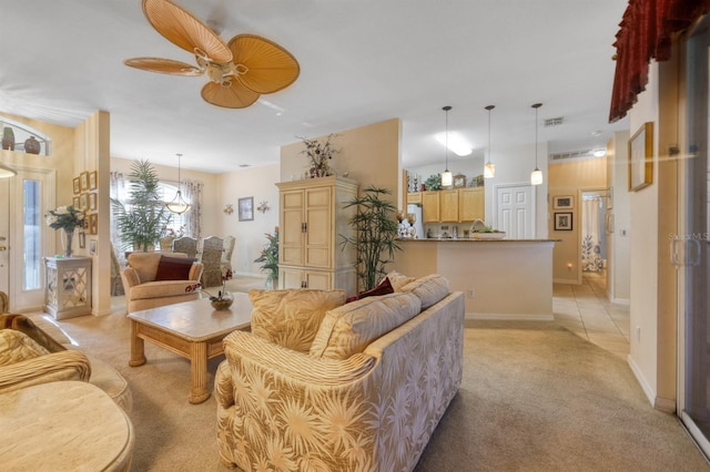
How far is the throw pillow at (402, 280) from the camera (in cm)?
191.3
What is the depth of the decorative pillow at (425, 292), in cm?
182.5
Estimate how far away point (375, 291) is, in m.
1.769
